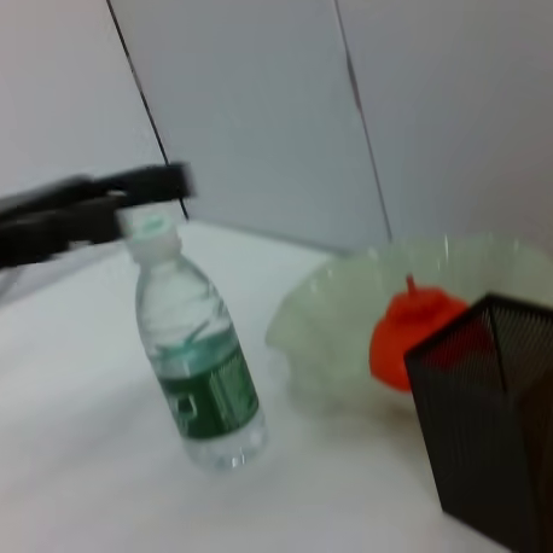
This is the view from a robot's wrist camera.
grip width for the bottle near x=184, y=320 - 2 inches.
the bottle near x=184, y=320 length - 7 inches.
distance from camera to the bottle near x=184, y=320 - 18 inches.
